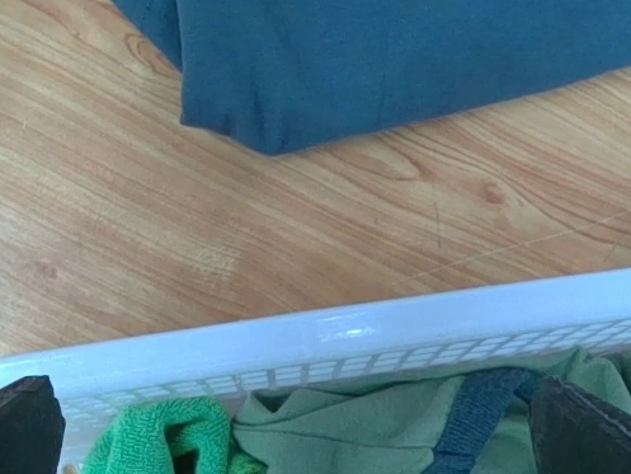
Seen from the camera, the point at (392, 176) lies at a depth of 33.8cm.
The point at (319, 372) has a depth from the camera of 25.7cm.
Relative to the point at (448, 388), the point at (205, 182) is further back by 5.7cm.
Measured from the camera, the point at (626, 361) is 29.8cm away.
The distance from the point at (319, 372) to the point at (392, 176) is 10.9cm.
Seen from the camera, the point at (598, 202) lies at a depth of 34.3cm.
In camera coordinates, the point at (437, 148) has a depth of 34.0cm.
